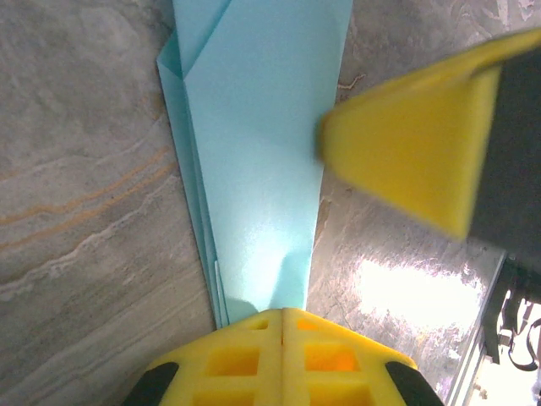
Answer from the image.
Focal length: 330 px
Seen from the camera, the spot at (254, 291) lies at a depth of 8.9 centimetres.
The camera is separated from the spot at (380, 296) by 14.3 centimetres.
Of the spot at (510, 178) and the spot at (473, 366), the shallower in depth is the spot at (510, 178).
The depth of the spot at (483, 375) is 29.8 centimetres.
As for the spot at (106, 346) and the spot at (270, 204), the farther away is the spot at (270, 204).
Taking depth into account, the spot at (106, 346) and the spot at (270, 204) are 4.9 centimetres apart.
